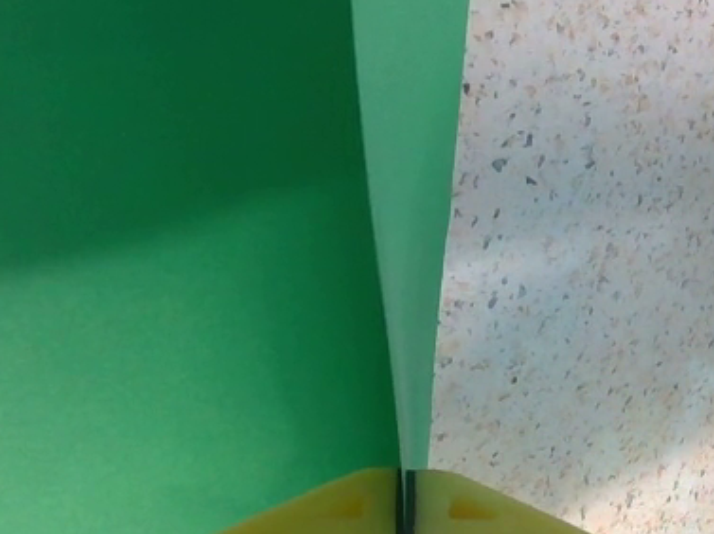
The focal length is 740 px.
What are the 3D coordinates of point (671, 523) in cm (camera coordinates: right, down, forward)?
(12.1, 9.8, 27.9)

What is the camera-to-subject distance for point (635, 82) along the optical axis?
0.181 metres

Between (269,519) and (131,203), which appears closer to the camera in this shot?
(269,519)

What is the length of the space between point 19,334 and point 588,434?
167 mm

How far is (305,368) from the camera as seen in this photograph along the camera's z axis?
15.1cm

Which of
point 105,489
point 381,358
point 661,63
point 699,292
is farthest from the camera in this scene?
point 699,292

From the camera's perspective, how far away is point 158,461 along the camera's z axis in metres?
0.140

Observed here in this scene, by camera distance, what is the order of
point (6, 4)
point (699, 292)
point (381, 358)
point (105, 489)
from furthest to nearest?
point (699, 292) > point (381, 358) > point (105, 489) > point (6, 4)

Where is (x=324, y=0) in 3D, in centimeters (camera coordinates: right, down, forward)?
(-0.6, -4.7, 12.8)

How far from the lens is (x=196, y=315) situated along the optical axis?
0.134 m

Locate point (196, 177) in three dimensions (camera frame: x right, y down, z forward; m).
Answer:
(-0.027, -0.015, 0.126)

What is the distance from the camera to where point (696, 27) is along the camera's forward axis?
0.188 meters

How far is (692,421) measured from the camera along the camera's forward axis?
0.261m

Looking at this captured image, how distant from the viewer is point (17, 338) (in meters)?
0.120

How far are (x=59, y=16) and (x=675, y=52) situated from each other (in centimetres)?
15.0

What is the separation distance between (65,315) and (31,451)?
2.5cm

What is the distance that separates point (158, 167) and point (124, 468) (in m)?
0.056

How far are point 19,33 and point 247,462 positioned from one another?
89mm

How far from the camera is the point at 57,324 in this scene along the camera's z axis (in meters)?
0.122

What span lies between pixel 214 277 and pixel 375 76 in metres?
0.048

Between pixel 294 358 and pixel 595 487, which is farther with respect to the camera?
pixel 595 487

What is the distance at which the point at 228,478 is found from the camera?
0.149 m

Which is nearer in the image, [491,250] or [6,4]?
[6,4]
